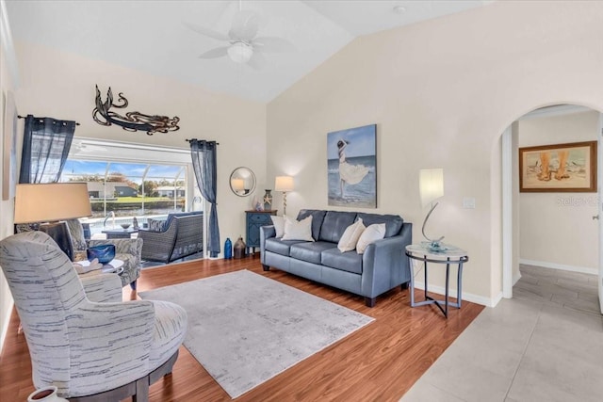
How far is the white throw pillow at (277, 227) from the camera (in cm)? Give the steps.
Opposite edges: (275, 215), (281, 238)
True size ≈ 38.3 cm
Apparent size = √((281 - 275)² + (238 - 215)²) = 24 px
Focal length ≈ 300 px
Distance = focal length × true size / apparent size = 300 × 38.3 / 24 = 478.8 cm
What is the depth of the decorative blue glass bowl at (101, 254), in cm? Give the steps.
Opposite edges: (86, 253), (115, 253)
True size ≈ 26.2 cm
Apparent size = 115 - 86 = 29 px
Distance = focal length × true size / apparent size = 300 × 26.2 / 29 = 271.0 cm
